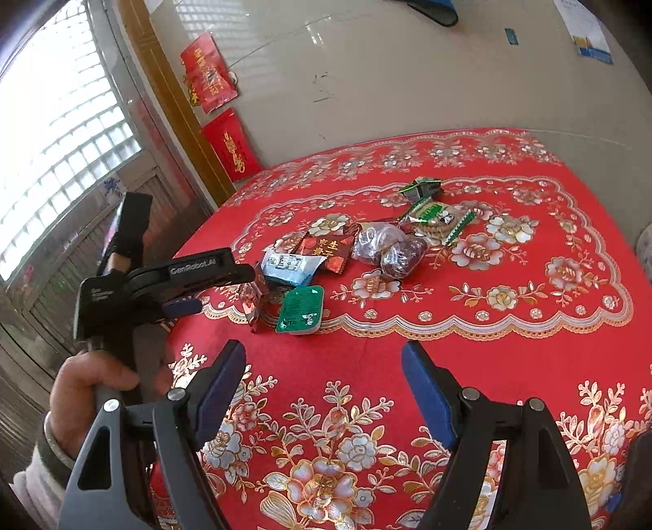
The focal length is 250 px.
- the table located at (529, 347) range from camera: 13.9 centimeters
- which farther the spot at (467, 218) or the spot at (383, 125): the spot at (383, 125)
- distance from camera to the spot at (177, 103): 61.7 centimeters
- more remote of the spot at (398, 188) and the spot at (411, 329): the spot at (398, 188)
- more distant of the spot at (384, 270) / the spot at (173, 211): the spot at (173, 211)
